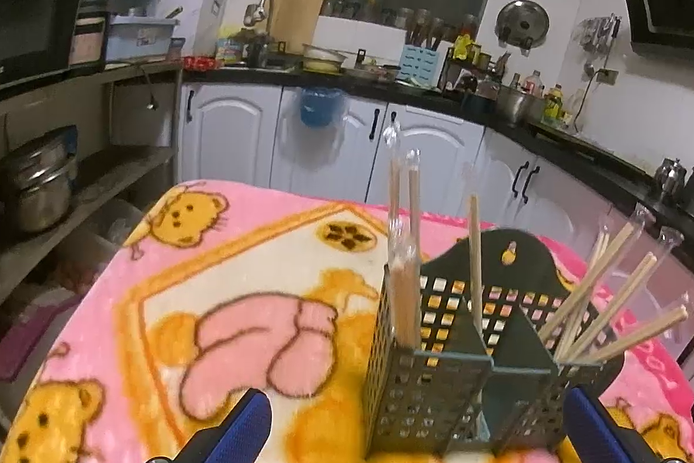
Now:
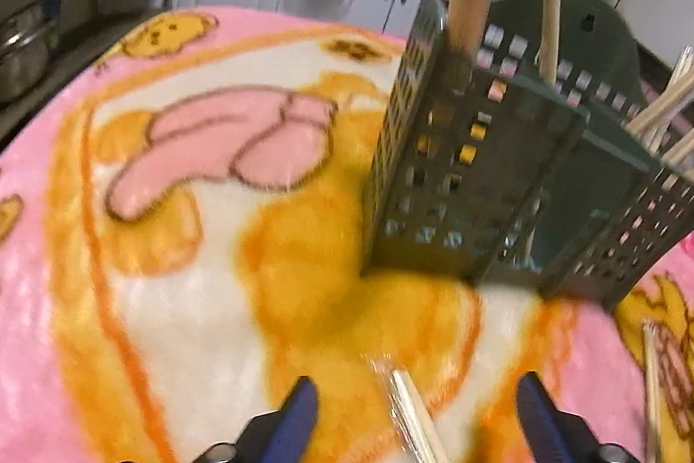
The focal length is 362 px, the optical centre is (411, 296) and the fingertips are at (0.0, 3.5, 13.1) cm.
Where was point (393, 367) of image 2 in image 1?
out of view
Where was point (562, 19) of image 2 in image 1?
[483, 271]
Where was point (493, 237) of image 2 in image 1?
[448, 429]
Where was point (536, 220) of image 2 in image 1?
[480, 409]
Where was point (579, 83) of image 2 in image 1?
[509, 298]
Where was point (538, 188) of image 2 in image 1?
[473, 399]
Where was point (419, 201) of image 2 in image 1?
[395, 419]
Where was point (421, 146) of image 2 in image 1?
[392, 394]
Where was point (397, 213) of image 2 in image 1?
[383, 425]
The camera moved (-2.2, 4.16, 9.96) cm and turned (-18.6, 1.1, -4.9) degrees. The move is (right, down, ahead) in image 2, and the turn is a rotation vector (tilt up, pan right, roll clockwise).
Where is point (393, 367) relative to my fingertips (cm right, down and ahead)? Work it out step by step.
Same point in image 1: out of view, so can't triangulate
Depth by eye: about 14.9 cm
Right of the camera = (x - centre x) * depth / focal length = (393 - 411) * 14.9 / 362 = -0.7 cm
Down from the camera = (y - centre y) * depth / focal length = (367 - 296) * 14.9 / 362 = 2.9 cm
Offset = (right, down, depth) - fingertips = (-0.7, 2.9, 14.9) - (0.0, 3.5, 13.1) = (-0.7, -0.6, 1.8) cm
Would closing now pinch that exact spot? no
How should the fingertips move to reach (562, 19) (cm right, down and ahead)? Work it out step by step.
Same point in image 1: (483, 271)
Lens distortion: too large to triangulate
Depth by eye: about 13.3 cm
Right of the camera: about 7.8 cm
Down from the camera: about -14.3 cm
Offset = (right, down, depth) - fingertips = (7.8, -14.3, 13.3) - (0.0, 3.5, 13.1) = (7.8, -17.8, 0.2) cm
Would closing now pinch that exact spot? no
